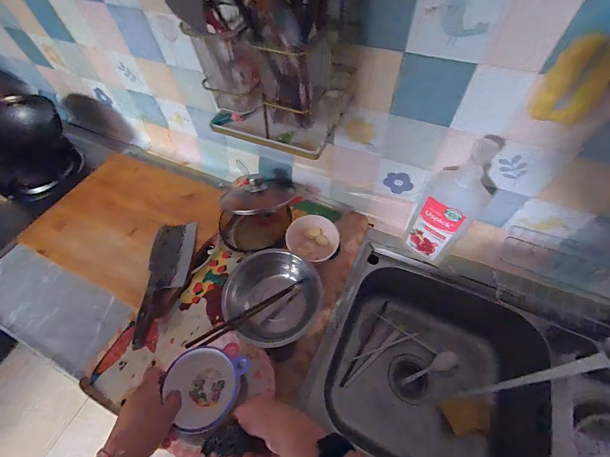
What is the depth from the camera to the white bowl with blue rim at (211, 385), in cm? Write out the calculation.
Edge pixels: (215, 347), (181, 433)
Real size across the line of sight ≈ 14.3 cm
Size in the image = √((215 - 181)² + (433 - 347)²) = 92 px
Focal length ≈ 280 px
Depth = focal length · real size / size in the image = 280 · 14.3 / 92 = 43.5 cm
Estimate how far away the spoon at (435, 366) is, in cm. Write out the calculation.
Edge pixels: (400, 381), (458, 361)
Real size across the line of sight ≈ 15.2 cm
Size in the image = √((458 - 400)² + (381 - 361)²) = 61 px
Depth = focal length · real size / size in the image = 280 · 15.2 / 61 = 69.8 cm
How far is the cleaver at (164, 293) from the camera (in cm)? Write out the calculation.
Edge pixels: (168, 225), (141, 348)
Real size across the line of sight ≈ 27.4 cm
Size in the image = √((168 - 141)² + (348 - 225)²) = 126 px
Depth = focal length · real size / size in the image = 280 · 27.4 / 126 = 60.9 cm
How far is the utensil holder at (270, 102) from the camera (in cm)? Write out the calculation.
Edge pixels: (202, 86), (355, 86)
Real size across the line of sight ≈ 23.4 cm
Size in the image = 355 - 202 = 153 px
Depth = focal length · real size / size in the image = 280 · 23.4 / 153 = 42.8 cm
